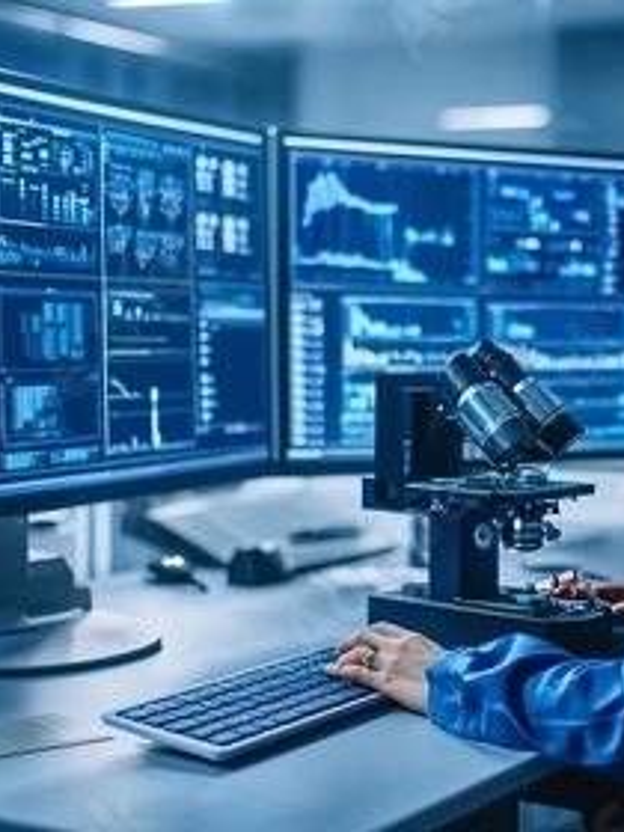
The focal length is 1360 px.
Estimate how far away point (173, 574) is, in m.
1.79
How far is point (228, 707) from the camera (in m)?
1.10
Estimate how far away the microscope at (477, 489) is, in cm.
130.5
